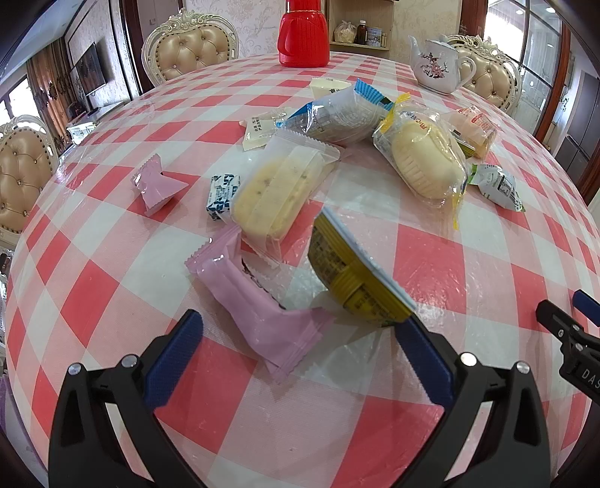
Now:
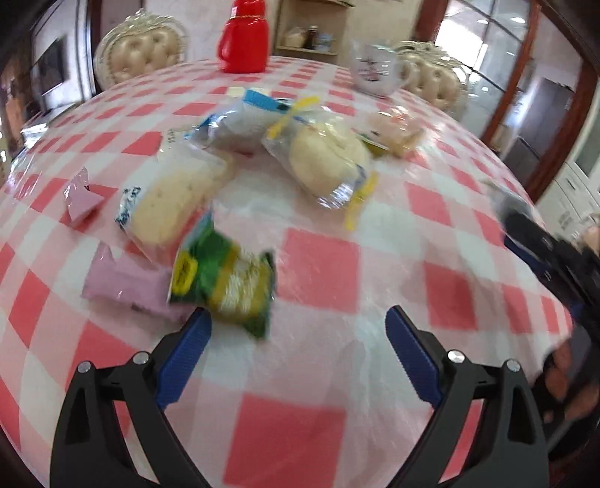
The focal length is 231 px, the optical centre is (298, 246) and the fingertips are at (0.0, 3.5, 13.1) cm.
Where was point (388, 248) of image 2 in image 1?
[485, 249]
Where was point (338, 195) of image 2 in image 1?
[448, 194]
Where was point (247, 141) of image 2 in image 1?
[349, 133]
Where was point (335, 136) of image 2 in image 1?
[438, 134]
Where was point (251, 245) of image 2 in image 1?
[367, 242]
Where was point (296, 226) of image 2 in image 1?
[405, 224]
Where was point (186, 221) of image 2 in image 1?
[298, 213]
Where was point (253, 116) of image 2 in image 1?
[362, 107]
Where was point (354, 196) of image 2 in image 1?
[458, 196]
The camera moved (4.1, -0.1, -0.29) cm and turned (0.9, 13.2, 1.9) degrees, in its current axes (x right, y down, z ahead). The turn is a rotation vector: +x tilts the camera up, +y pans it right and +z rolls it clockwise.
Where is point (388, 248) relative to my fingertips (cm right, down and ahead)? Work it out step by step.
Match in image 1: (485, 249)
Lens distortion: too large to triangulate
Estimated depth ≈ 17.1 cm
Right of the camera ≈ 7.0 cm
Down from the camera ≈ 0.1 cm
From the fingertips = (right, down, depth) - fingertips = (7.0, 0.1, 17.1) - (0.0, 3.5, 13.1) = (7.0, -3.4, 4.0) cm
If I closed now, would that point be between the fingertips? no
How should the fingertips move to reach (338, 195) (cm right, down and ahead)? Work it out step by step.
Match in image 1: (448, 194)
Lens distortion: too large to triangulate
Estimated depth ≈ 16.1 cm
Right of the camera ≈ 2.9 cm
Down from the camera ≈ -3.7 cm
From the fingertips = (right, down, depth) - fingertips = (2.9, -3.7, 16.1) - (0.0, 3.5, 13.1) = (2.9, -7.2, 3.0) cm
If I closed now, would that point be between the fingertips? no
